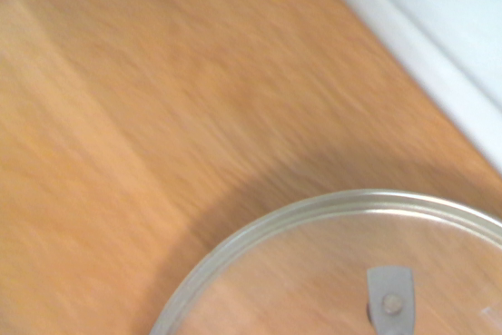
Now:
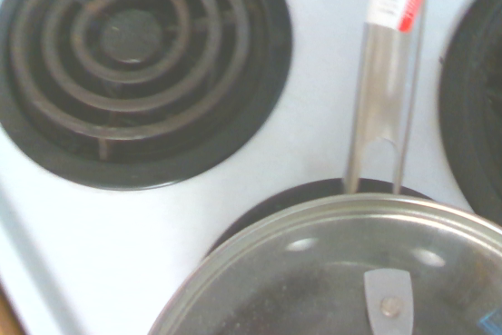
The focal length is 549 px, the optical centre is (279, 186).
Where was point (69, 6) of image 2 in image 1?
out of view
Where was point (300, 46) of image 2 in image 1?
out of view
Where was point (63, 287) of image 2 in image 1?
out of view
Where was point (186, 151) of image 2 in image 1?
out of view
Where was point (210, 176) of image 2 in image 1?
out of view
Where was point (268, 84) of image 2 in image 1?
out of view
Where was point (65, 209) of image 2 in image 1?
[500, 26]
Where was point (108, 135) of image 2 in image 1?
out of view
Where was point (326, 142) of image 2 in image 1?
out of view
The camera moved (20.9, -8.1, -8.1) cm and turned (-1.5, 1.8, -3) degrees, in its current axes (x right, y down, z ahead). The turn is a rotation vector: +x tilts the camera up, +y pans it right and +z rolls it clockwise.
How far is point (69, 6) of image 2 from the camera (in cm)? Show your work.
Match in image 1: out of view, so can't triangulate
Depth by eye ≈ 34.2 cm
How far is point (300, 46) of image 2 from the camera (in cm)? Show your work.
Match in image 1: out of view, so can't triangulate
Depth by eye ≈ 34.4 cm
